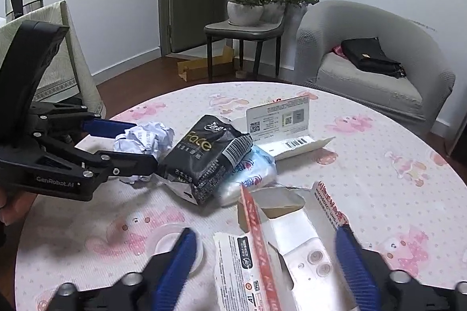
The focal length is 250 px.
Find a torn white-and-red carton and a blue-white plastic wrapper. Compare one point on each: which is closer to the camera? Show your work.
Torn white-and-red carton: pixel (302, 274), depth ≈ 12.7 cm
Blue-white plastic wrapper: pixel (256, 171), depth ≈ 20.1 cm
Depths: 12.7 < 20.1
Closer to the camera: torn white-and-red carton
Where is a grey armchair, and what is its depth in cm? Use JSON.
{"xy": [413, 101], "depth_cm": 88.0}
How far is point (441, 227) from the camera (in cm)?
18.4
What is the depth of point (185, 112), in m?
0.298
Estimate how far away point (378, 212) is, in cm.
19.8
